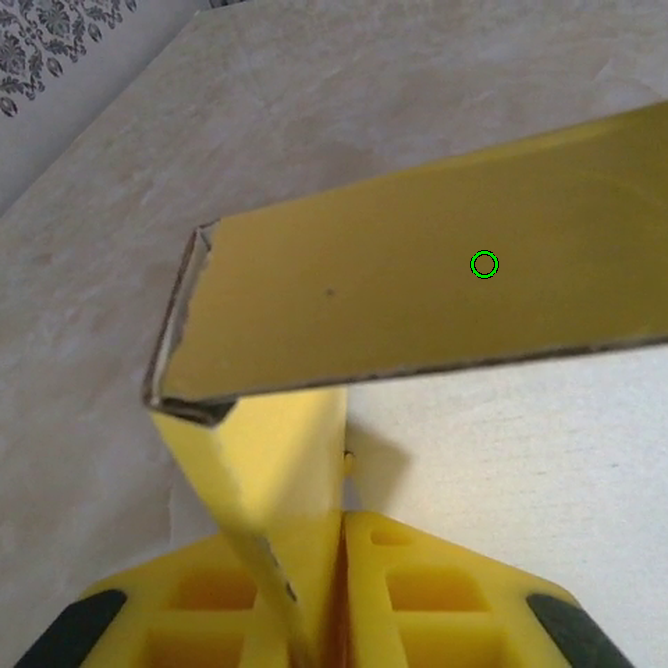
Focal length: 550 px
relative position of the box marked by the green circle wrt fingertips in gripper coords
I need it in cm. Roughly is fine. right 1, up 6 and back 3
